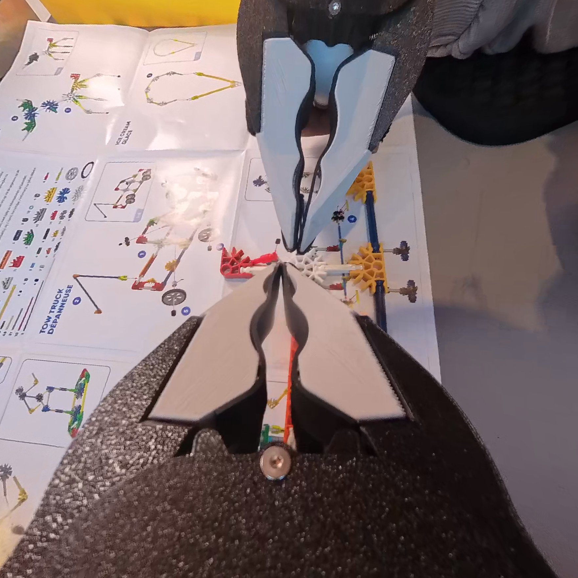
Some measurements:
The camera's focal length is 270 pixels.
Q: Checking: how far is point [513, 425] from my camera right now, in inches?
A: That's 5.8 inches.
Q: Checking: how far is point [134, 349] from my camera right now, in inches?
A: That's 7.2 inches.
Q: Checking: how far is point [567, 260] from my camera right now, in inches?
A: That's 7.1 inches.
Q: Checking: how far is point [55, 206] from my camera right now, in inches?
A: That's 9.5 inches.
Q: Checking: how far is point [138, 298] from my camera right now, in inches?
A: That's 7.8 inches.
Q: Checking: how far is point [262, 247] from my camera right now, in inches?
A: That's 8.1 inches.
